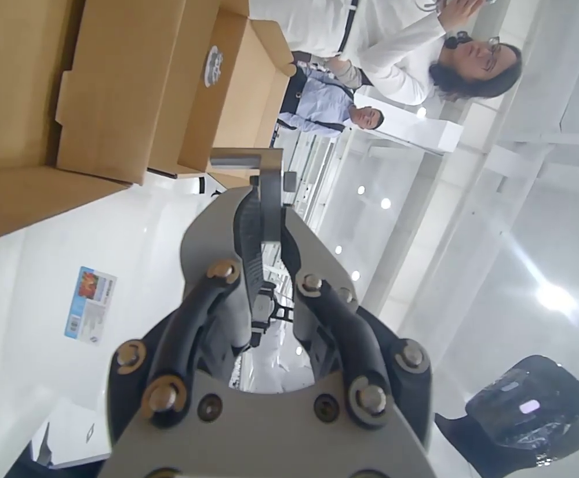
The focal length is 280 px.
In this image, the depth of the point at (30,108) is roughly 6.3 in.
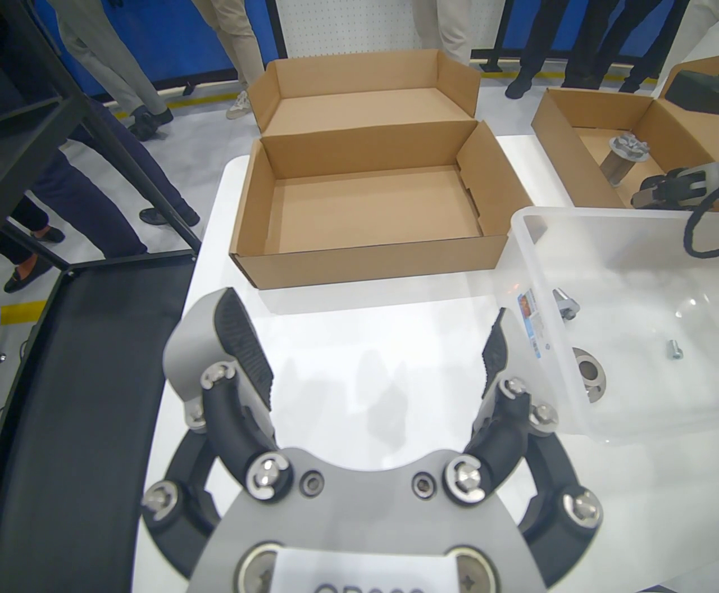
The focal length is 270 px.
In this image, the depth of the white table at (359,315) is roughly 11.8 in.
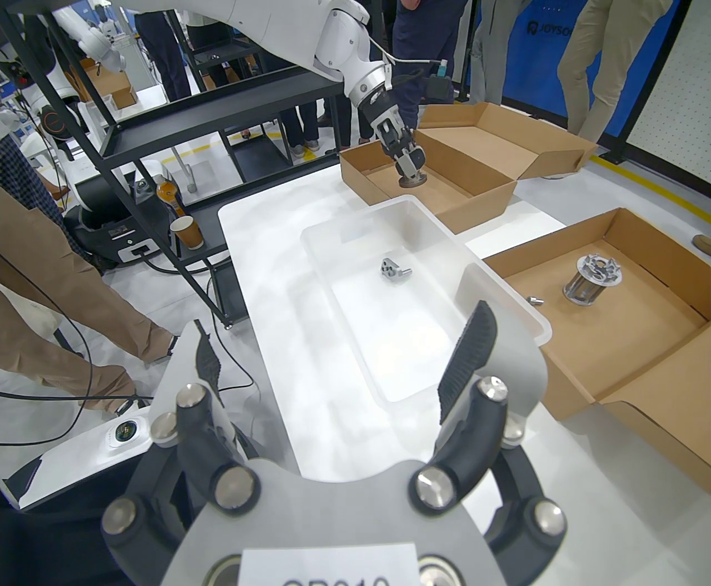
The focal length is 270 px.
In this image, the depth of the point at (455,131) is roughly 27.2 in.
